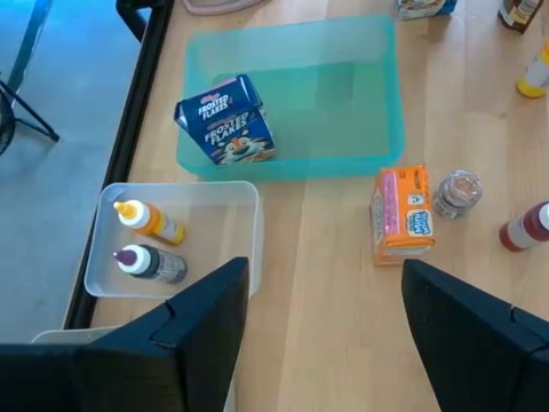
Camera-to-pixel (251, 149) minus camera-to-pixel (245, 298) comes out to 13.4 inches.
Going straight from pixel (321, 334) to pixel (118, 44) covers 68.0 inches.
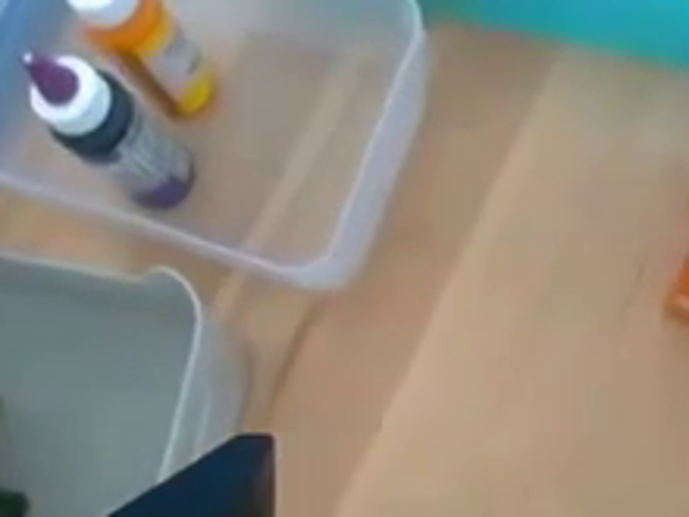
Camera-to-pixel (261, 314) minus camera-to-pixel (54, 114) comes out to 2.4 inches.
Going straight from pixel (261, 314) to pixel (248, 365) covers 0.9 inches.
